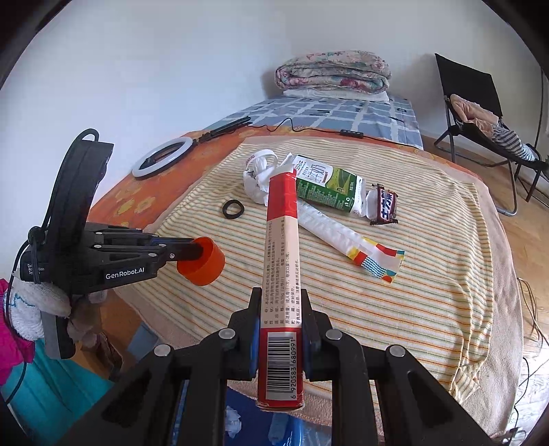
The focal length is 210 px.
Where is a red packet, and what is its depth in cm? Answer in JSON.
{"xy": [281, 367], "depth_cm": 7.8}
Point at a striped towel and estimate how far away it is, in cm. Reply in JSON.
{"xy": [435, 308], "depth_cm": 18.2}
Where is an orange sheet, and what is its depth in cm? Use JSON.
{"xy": [134, 203], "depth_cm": 47.7}
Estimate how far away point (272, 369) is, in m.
0.078
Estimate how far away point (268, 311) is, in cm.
9.5
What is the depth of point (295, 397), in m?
0.069
